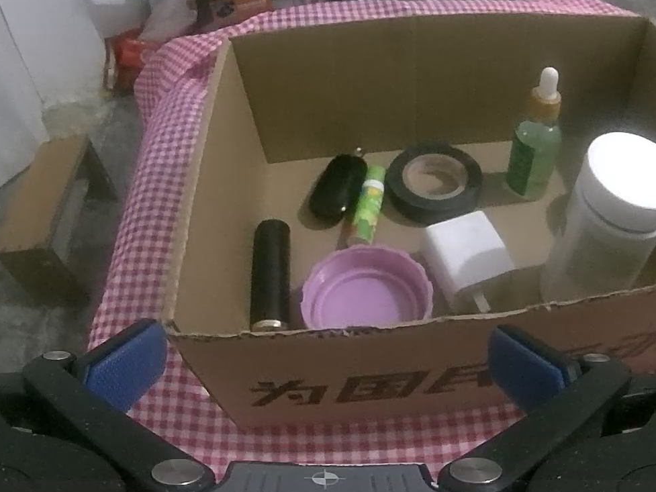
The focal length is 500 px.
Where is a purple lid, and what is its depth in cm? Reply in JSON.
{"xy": [366, 290], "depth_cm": 29.1}
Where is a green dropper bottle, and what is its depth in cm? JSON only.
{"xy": [536, 142], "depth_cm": 29.6}
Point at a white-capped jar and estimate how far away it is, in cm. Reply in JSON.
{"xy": [622, 209], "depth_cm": 19.1}
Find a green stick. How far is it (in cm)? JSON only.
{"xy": [368, 203], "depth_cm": 32.3}
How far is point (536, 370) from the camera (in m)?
0.100
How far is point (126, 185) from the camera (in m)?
1.040
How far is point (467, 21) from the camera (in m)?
0.301
